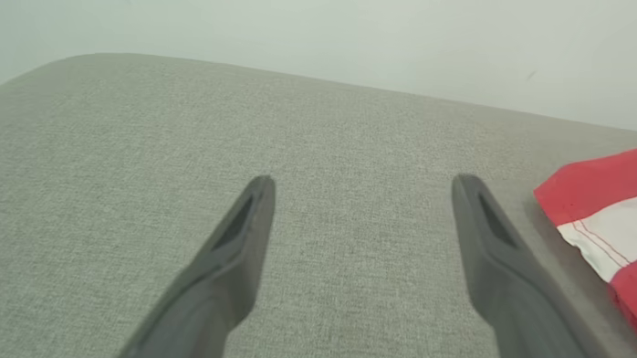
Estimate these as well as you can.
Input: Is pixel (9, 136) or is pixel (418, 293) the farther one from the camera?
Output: pixel (9, 136)
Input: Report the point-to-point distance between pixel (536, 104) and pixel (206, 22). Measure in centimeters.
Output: 49.5
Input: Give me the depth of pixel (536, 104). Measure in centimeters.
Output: 64.1
